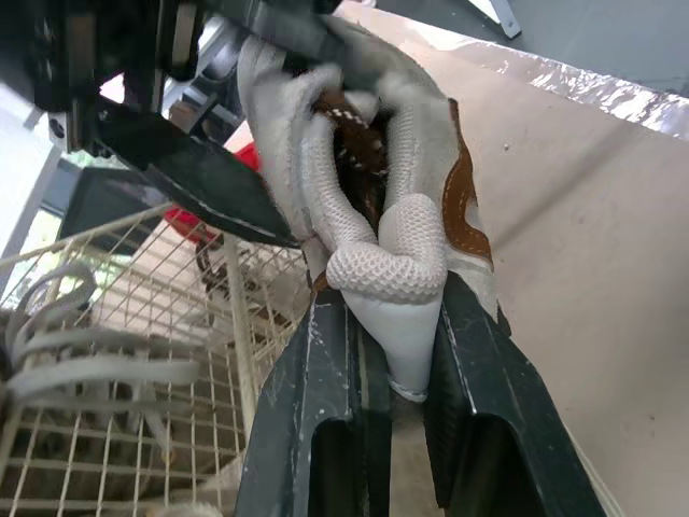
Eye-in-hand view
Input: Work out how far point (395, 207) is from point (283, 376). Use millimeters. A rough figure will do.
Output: roughly 36 mm
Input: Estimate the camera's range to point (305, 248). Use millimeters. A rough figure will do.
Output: Approximately 94 mm.
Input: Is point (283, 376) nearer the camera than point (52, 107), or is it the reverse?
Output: Point (283, 376) is in front.
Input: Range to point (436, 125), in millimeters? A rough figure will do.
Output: Somewhere near 95 mm.
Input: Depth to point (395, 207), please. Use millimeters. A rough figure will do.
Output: I'd say 78 mm.
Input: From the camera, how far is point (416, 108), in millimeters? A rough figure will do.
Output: About 94 mm.
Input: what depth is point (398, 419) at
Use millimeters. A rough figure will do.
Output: Roughly 71 mm.
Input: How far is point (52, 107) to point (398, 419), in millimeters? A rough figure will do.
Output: Roughly 113 mm in a straight line.
